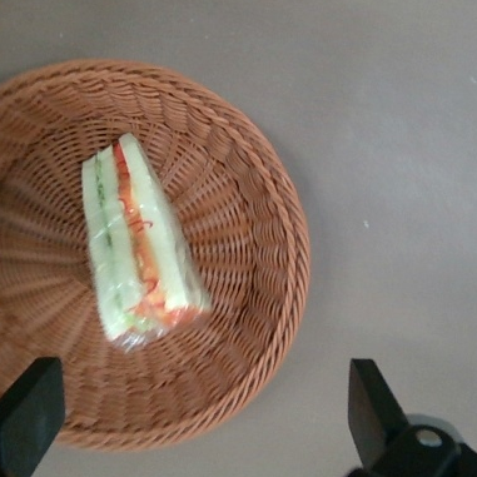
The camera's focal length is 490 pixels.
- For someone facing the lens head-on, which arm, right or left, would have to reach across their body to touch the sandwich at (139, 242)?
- left
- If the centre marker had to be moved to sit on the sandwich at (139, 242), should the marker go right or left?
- left
